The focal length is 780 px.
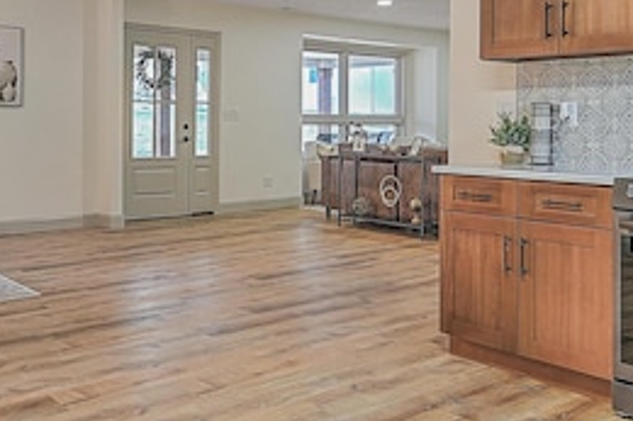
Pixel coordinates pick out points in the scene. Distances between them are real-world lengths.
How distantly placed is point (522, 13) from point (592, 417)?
178 cm

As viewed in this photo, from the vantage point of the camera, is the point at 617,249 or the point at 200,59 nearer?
the point at 617,249

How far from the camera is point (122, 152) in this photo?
26.4 ft

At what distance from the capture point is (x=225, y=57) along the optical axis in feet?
29.9

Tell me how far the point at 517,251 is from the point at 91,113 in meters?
5.69

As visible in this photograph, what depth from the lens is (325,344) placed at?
410 centimetres

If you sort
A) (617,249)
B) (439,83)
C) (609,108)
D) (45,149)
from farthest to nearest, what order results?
(439,83) > (45,149) > (609,108) > (617,249)

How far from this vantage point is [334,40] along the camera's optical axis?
10.5 m

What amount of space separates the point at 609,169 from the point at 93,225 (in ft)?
19.0

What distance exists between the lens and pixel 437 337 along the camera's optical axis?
422 centimetres

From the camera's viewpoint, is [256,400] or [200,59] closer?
[256,400]

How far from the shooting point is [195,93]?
890cm

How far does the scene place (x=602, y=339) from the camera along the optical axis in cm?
328

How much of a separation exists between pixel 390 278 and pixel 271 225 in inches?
115

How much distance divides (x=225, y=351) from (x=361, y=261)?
2596 mm

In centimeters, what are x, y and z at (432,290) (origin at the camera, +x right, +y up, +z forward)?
(75, -51, 534)

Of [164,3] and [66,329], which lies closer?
[66,329]

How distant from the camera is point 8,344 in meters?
3.95

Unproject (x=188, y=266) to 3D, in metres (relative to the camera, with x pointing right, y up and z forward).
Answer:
(-1.00, -0.42, 6.09)

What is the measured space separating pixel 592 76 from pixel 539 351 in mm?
1341

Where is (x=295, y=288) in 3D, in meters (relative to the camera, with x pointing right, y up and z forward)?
(-0.15, -0.51, 5.39)

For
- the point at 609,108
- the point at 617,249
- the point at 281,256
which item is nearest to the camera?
the point at 617,249

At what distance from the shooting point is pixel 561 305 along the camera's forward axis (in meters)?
3.41
